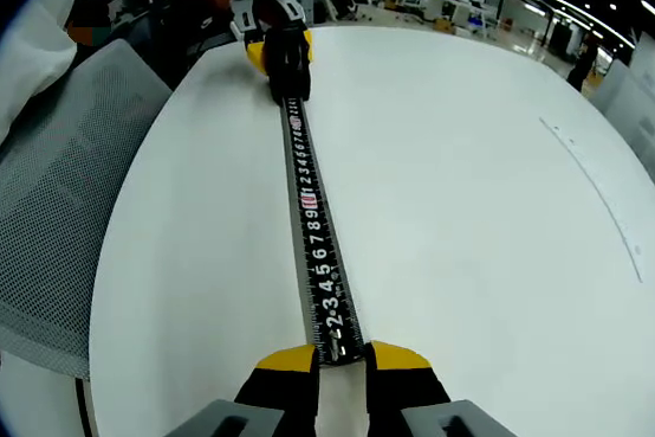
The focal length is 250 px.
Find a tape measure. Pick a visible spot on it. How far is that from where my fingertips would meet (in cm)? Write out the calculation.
Where the fingertips would meet: pixel (351, 333), depth ≈ 12.5 cm
Tape measure: pixel (323, 282), depth ≈ 13.5 cm
Ahead = object depth − fingertip depth = 13.5 − 12.5 = 1.0 cm
Right of the fingertips ≈ -1.5 cm
Down from the fingertips ≈ -2.7 cm
Total distance = √(ahead² + right² + down²) = √(1.0² + (-1.5)² + (-2.7)²) = 3.2 cm
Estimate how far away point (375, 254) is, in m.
0.15
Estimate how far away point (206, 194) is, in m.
0.18
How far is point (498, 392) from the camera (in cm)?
10.3
